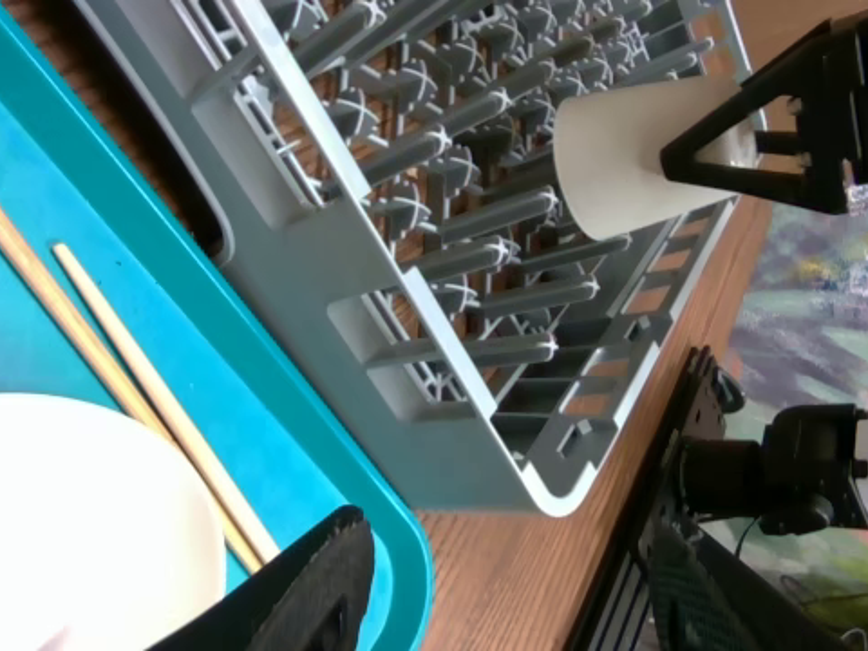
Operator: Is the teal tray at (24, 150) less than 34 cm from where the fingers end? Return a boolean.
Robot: true
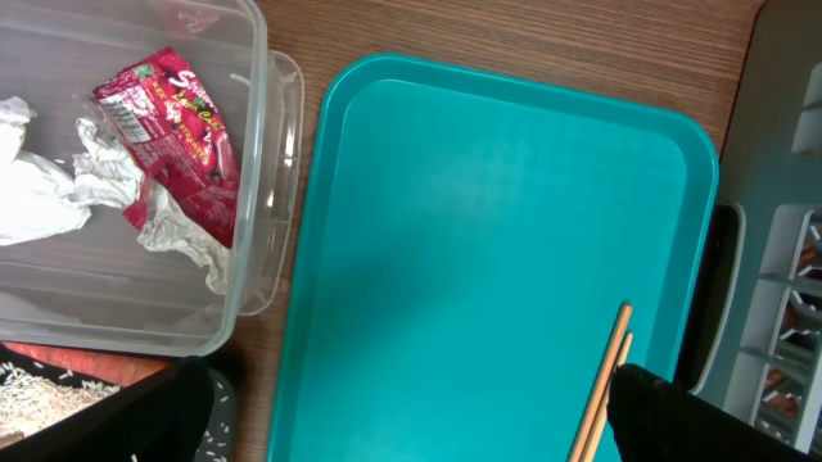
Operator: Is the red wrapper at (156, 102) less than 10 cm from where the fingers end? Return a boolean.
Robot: false
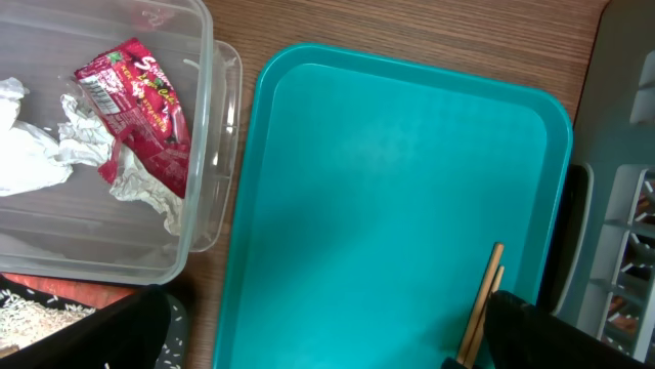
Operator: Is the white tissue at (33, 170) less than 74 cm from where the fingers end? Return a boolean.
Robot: true
